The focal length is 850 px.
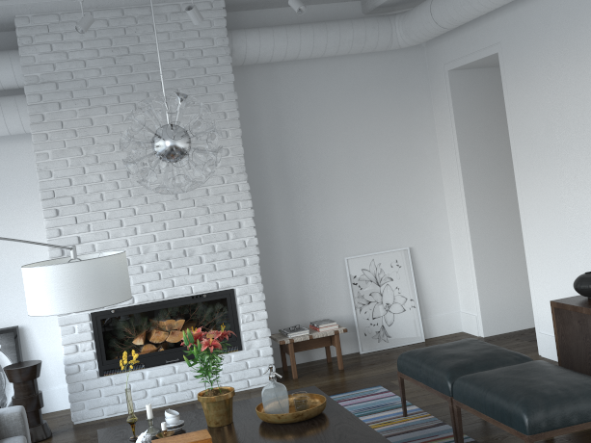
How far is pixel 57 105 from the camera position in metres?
6.64

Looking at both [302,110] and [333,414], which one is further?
[302,110]

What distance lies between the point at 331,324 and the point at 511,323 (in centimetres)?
174

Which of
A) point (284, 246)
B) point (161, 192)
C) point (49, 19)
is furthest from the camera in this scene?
point (284, 246)

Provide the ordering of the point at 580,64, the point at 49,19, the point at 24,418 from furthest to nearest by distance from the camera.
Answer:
the point at 49,19 → the point at 580,64 → the point at 24,418

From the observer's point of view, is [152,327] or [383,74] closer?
[152,327]

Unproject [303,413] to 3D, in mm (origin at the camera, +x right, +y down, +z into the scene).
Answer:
(40, 994, 4465)

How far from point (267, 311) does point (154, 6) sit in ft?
9.30

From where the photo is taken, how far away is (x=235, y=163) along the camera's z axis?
702cm

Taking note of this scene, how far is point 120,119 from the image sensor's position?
6779 mm

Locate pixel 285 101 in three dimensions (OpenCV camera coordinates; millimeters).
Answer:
(-88, -1091, 7728)

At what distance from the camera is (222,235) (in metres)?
7.00

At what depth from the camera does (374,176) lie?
7951 millimetres

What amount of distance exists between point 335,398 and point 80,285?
11.1 feet

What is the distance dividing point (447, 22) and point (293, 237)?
2.36 meters

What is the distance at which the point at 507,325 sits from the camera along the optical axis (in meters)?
7.87

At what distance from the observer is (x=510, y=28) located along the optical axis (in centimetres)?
653

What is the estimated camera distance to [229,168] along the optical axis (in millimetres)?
7005

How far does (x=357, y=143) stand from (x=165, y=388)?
2.80m

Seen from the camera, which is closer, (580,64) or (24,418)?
(24,418)

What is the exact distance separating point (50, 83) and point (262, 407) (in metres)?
3.31

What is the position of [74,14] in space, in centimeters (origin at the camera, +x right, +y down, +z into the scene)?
(-174, -163, 667)

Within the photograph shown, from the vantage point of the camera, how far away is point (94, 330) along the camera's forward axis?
675 centimetres
